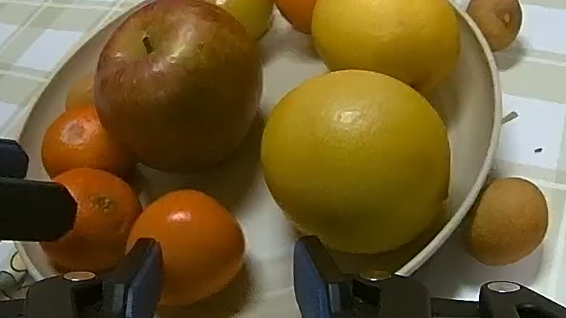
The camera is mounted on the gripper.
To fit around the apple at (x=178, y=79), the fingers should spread 6.5 cm.
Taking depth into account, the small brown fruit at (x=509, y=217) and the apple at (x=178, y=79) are 11.9 cm apart.
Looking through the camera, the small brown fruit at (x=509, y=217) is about 16.8 cm away.
